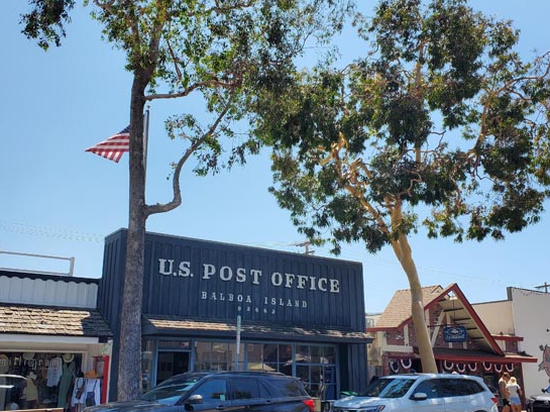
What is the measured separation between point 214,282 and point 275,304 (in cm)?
238

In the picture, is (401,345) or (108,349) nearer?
(108,349)

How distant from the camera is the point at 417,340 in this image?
21.2 metres

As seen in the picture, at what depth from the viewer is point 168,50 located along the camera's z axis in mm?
15331

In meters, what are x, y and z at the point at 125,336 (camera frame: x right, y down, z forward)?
(-3.30, 2.89, 12.77)

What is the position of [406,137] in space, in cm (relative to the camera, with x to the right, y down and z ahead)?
(384, -200, 1739)

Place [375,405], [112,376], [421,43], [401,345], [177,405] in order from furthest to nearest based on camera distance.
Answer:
1. [401,345]
2. [421,43]
3. [112,376]
4. [375,405]
5. [177,405]

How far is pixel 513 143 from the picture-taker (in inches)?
732

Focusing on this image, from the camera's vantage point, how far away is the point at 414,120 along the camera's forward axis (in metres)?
17.1

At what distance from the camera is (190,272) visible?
1758 centimetres

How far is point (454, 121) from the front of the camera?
61.0 ft

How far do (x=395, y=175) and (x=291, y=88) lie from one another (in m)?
4.20

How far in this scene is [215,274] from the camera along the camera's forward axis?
18.1 m

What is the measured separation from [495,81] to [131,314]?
13.9 meters

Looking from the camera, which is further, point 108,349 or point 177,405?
point 108,349

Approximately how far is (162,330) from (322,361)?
6768 mm

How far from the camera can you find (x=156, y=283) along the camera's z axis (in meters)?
16.9

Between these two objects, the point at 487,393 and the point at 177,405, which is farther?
the point at 487,393

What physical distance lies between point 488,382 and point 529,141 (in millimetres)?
12399

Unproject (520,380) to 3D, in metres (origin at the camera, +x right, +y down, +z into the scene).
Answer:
(11.01, 7.83, 26.97)

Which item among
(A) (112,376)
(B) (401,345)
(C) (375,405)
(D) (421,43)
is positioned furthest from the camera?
(B) (401,345)

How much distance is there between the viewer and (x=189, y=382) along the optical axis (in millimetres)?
11014

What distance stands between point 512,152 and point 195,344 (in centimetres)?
1124
